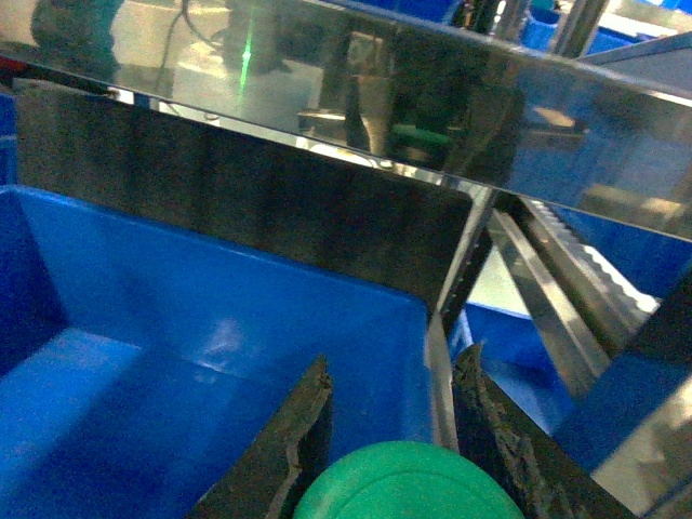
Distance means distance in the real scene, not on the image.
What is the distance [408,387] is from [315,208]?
200mm

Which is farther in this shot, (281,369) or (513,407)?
(281,369)

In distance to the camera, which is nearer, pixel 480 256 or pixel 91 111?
pixel 91 111

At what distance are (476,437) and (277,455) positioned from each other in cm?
3.7

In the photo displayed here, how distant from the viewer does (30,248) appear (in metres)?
0.478

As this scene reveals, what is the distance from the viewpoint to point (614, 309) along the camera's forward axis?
448 mm

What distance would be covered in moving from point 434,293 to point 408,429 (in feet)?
0.610

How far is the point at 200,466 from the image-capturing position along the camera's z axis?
0.416 metres

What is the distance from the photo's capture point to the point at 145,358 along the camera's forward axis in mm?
508

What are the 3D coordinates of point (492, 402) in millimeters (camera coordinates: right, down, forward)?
(25, 25, 77)

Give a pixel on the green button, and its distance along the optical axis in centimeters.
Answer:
(406, 484), 6.7 centimeters

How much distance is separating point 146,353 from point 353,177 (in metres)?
0.327

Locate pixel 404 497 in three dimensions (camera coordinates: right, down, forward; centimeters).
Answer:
(0.8, 3.6, 6.6)

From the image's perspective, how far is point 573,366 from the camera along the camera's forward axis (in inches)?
16.33

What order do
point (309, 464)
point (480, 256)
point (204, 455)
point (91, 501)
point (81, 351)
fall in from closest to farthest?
point (309, 464) → point (91, 501) → point (204, 455) → point (81, 351) → point (480, 256)

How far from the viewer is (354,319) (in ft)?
1.487

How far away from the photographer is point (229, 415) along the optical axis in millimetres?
467

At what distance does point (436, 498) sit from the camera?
0.223 ft
